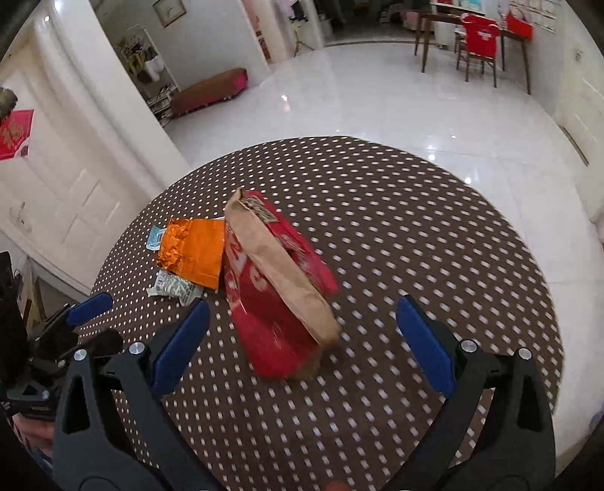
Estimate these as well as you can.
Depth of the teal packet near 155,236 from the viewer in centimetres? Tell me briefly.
About 27.1 centimeters.
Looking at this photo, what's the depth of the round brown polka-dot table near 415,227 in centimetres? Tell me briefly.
The camera is 17.7 centimeters from the round brown polka-dot table near 415,227.
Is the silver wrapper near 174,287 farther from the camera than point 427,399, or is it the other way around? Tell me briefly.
the silver wrapper near 174,287
